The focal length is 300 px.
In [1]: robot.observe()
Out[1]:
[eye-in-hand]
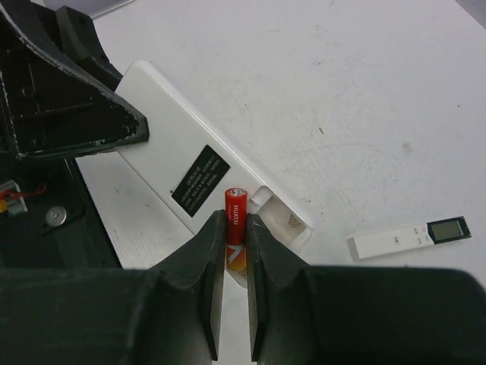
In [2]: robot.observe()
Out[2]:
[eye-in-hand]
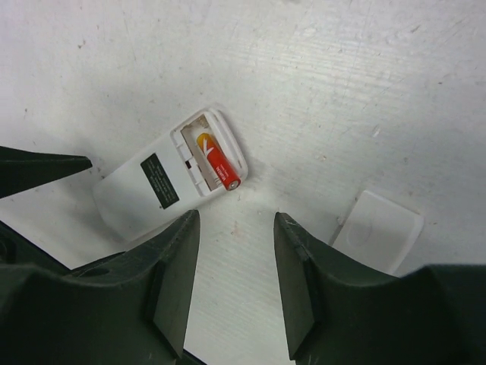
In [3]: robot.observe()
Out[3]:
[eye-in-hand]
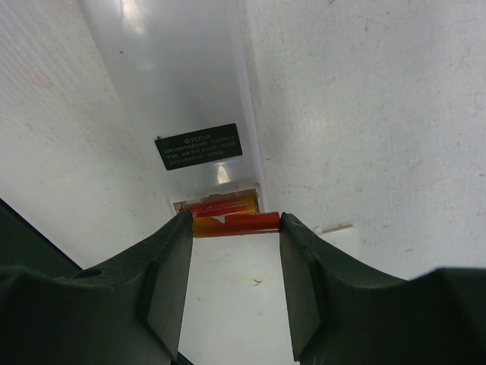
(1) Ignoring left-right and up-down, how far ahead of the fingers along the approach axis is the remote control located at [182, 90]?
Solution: 2 centimeters
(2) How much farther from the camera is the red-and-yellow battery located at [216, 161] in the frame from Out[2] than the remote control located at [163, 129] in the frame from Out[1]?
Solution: 3 centimeters
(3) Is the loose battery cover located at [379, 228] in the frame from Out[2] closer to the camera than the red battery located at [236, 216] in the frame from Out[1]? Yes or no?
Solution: No
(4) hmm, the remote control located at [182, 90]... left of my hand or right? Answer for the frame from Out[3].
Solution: Left
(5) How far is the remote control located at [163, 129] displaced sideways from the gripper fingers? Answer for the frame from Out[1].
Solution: Left by 4 centimeters
